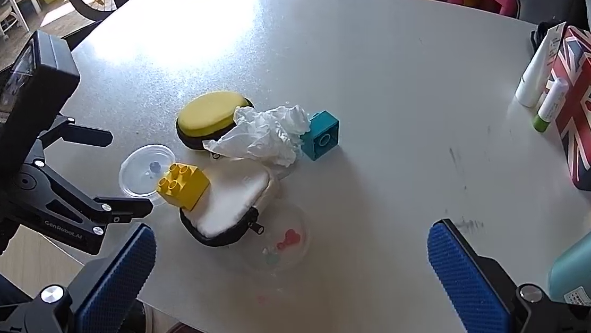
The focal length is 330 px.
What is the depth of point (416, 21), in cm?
44.3
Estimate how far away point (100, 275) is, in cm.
7.5
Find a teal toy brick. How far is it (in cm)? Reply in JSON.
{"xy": [320, 138], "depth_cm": 28.6}
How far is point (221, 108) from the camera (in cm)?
30.4
